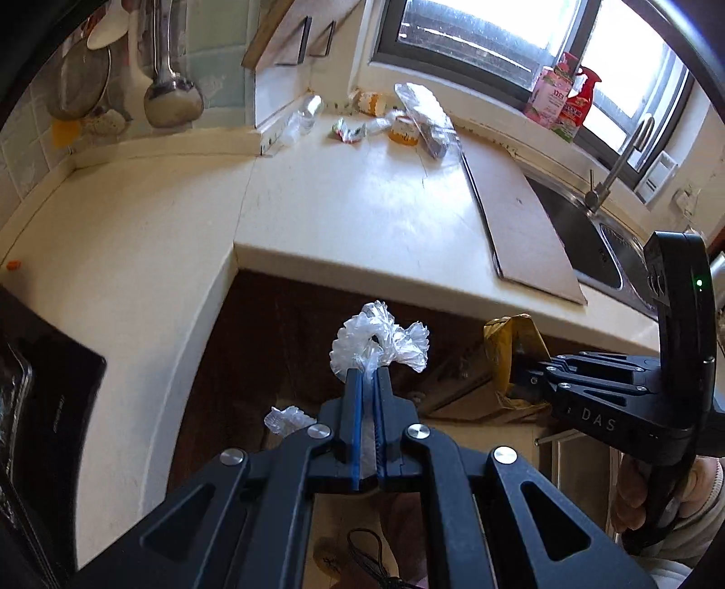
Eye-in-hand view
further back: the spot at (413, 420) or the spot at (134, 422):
the spot at (134, 422)
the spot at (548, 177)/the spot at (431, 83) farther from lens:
the spot at (548, 177)
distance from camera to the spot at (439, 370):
44.3 centimeters
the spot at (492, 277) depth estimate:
29.3 centimeters
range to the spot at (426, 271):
27.8 centimeters
